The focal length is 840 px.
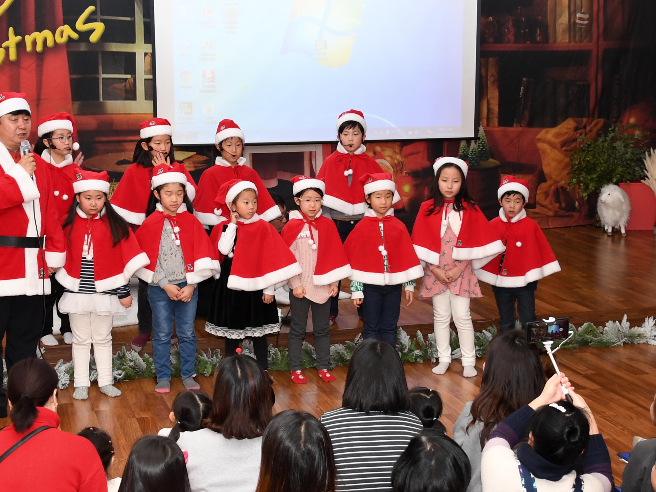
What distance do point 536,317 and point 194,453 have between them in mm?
3259

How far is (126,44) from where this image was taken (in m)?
7.05

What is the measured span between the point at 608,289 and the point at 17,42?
496 cm

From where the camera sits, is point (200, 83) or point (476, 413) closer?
point (476, 413)

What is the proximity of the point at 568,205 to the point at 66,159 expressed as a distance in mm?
5945

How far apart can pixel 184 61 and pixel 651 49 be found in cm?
506

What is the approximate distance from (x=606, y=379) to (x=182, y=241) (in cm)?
241

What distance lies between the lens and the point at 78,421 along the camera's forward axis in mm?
3918

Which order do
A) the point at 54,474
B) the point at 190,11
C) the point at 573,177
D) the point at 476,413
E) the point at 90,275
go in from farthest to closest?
the point at 573,177, the point at 190,11, the point at 90,275, the point at 476,413, the point at 54,474

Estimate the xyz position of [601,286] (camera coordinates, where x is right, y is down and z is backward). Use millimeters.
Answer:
(1978, 289, -6059)

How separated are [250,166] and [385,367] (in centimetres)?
519

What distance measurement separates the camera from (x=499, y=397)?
2.66 metres

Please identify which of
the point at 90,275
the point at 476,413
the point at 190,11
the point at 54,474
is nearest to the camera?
the point at 54,474

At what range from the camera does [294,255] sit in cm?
444

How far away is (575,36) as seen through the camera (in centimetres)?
863

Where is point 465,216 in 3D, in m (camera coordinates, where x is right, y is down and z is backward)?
(0.76, -0.16, -4.63)

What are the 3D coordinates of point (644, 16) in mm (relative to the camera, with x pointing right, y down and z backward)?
(3317, -2400, -8830)

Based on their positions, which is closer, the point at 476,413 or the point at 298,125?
the point at 476,413

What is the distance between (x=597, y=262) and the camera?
6.94m

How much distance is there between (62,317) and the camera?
16.2 feet

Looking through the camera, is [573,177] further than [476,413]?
Yes

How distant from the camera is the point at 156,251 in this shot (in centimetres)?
426

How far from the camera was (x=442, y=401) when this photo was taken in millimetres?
3594
